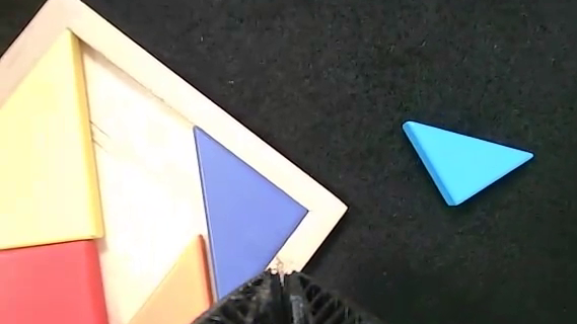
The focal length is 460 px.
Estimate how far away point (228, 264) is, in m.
0.15
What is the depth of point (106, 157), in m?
0.15
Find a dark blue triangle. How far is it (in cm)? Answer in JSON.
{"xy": [243, 210], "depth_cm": 15.4}
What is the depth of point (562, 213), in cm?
16.9
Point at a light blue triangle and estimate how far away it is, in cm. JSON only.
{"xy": [466, 161], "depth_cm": 15.9}
